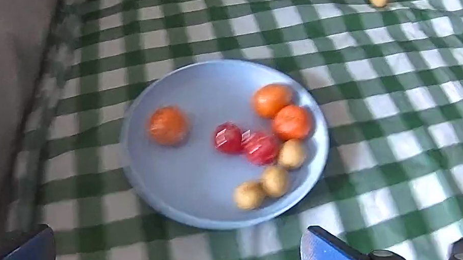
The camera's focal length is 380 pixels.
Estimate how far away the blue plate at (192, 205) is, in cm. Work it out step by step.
Actual span ≈ 20.1 cm
Edge pixels: (120, 144), (329, 144)
Apparent span = 329 - 120 = 209 px
Distance from the camera = focal length · actual span / apparent span = 380 · 20.1 / 209 = 36.5 cm
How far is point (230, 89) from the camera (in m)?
0.412
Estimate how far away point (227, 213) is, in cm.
33.0
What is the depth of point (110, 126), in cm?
40.7
